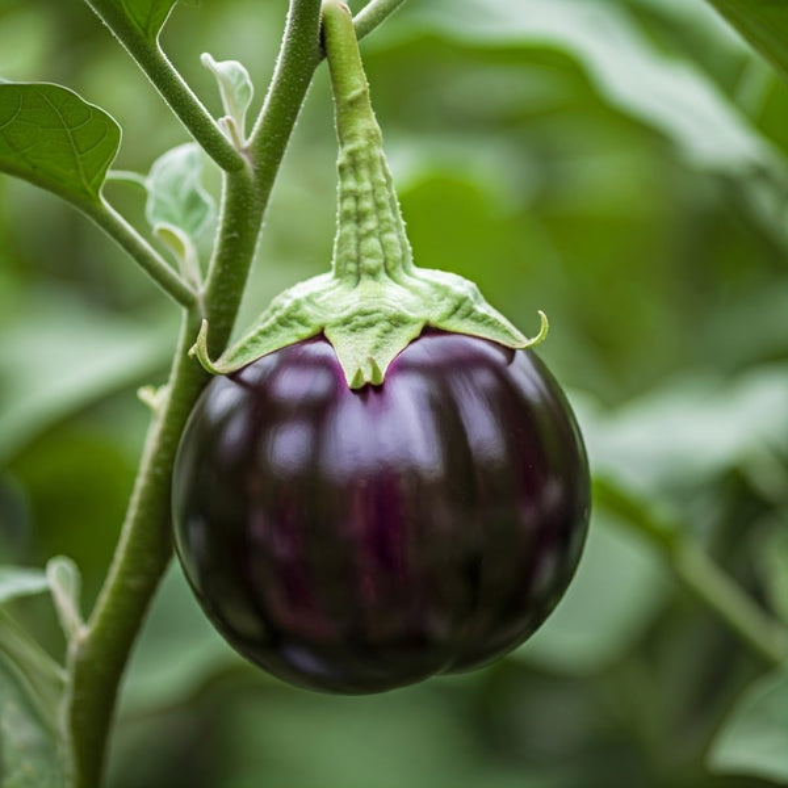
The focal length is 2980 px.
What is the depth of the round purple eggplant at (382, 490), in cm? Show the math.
Endpoints: (172, 506), (591, 506)
Real span ≈ 8.9 cm
Span in the image = 591 - 172 = 419 px
Distance from the camera = focal length · real span / span in the image = 2980 · 8.9 / 419 = 63.3 cm
